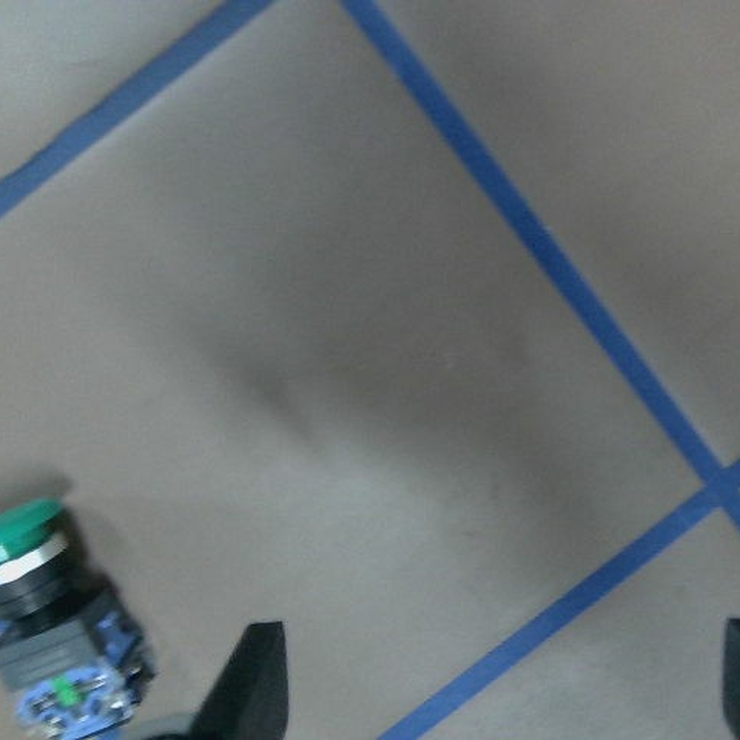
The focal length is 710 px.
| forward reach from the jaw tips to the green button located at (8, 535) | 6.4cm |
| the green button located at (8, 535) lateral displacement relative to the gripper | left 15.2cm |
